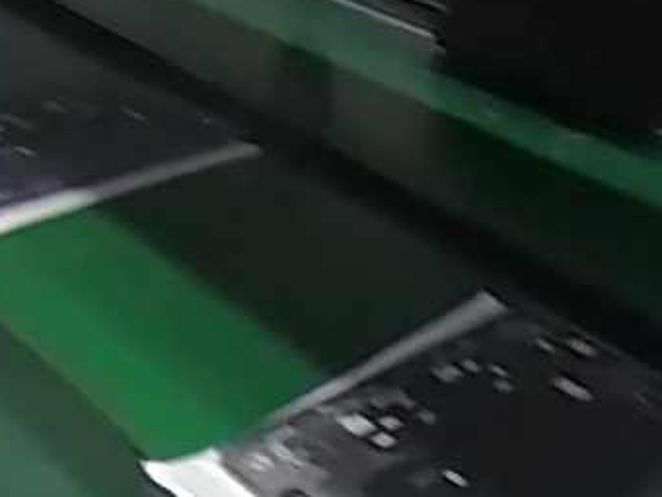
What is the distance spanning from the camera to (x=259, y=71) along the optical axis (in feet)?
4.159

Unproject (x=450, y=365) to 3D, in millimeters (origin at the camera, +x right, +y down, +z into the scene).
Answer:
(72, 70, 655)

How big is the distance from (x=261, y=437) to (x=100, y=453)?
8.4 centimetres

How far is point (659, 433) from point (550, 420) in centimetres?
6.2

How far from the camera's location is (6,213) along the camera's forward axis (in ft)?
2.591

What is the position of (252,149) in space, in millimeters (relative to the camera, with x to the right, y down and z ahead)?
(-65, -82, 925)

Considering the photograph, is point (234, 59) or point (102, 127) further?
point (234, 59)

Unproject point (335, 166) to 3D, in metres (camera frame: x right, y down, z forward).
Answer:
(0.004, -0.067, 0.918)

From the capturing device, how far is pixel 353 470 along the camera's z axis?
0.564m

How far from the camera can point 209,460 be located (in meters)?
0.558

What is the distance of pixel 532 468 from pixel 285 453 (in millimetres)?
131

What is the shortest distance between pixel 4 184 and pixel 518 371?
1.351 feet

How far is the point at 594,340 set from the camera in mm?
691

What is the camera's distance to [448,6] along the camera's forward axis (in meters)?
1.320

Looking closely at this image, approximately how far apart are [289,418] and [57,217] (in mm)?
288

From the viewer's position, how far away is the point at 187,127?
983 mm

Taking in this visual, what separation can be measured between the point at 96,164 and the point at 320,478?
1.296 ft

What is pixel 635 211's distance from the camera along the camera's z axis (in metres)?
0.900

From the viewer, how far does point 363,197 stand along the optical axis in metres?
0.894
